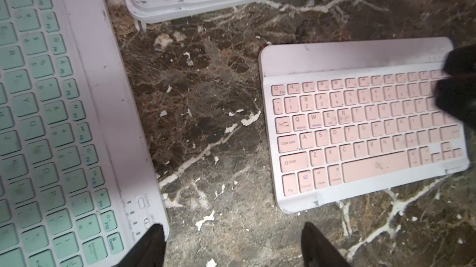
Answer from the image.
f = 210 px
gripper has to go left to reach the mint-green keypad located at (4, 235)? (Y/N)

Y

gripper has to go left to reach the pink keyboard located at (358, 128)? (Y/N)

N

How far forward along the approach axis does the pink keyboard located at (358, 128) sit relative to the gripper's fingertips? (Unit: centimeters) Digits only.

13.0

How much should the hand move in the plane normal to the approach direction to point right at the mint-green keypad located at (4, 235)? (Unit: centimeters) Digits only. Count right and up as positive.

(-16.0, -4.8)

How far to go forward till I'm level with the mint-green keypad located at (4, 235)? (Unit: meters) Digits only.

0.033

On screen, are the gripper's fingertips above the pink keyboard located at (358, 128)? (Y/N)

N

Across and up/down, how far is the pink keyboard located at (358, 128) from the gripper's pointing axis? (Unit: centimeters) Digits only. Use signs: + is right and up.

(13.5, -2.3)

